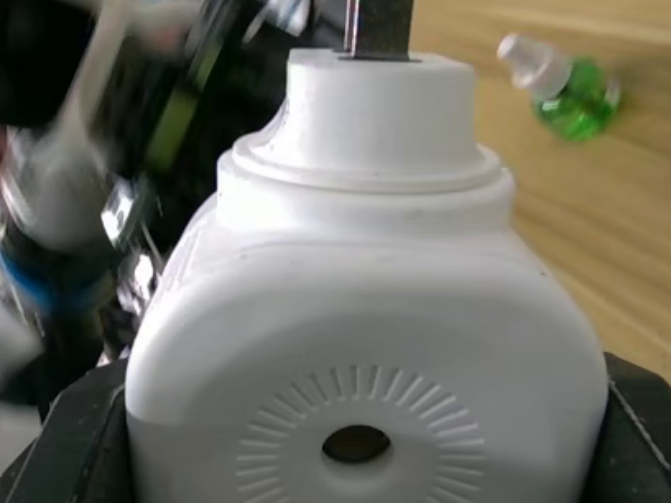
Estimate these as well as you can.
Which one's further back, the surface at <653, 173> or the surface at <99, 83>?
The surface at <653, 173>.

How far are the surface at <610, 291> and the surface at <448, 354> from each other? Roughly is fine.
Around 318mm.

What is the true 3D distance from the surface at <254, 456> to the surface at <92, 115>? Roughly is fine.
Around 122mm.

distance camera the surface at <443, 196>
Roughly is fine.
Around 71mm.

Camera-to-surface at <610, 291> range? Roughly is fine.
Around 357mm.

